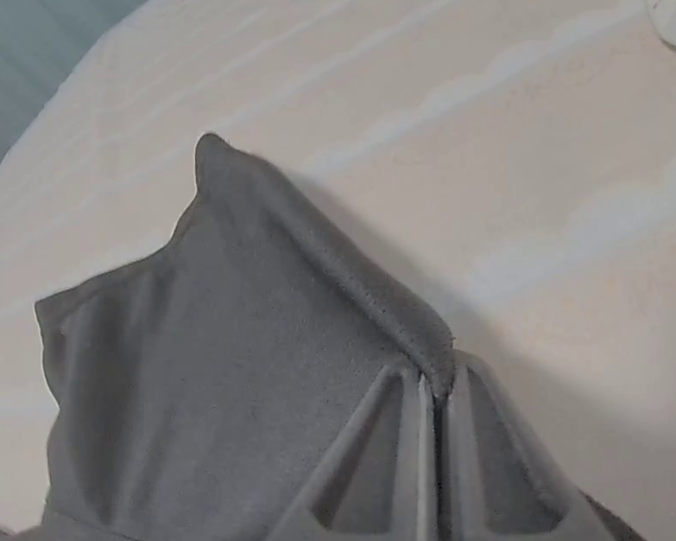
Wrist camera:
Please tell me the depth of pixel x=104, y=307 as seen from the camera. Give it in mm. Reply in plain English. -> Looks like 193 mm.
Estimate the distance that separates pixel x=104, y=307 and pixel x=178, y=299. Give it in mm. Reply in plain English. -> 38 mm or so.
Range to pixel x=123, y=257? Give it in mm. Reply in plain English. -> About 238 mm from the camera.
